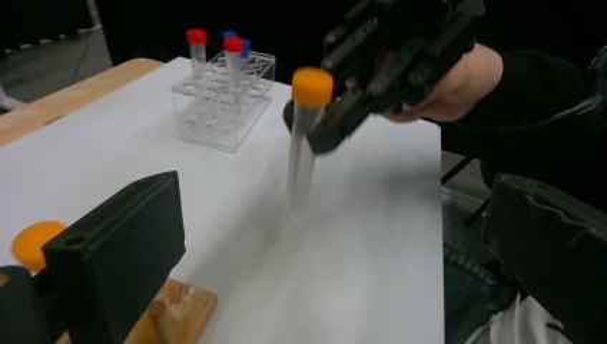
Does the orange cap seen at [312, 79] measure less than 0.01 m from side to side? No
